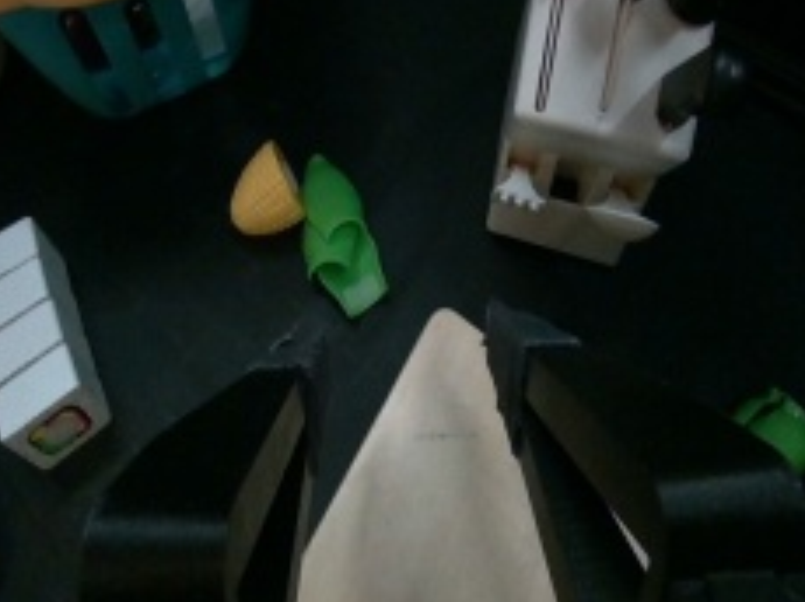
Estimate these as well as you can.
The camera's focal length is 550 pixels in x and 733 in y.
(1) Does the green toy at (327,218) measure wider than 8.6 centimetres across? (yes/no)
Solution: No
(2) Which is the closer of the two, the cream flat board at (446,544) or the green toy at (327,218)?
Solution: The cream flat board
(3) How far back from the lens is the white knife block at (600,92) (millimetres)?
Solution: 219 millimetres
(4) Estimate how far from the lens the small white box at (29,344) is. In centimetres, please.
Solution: 26.3 centimetres
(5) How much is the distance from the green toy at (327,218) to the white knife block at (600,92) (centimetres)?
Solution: 14.6 centimetres
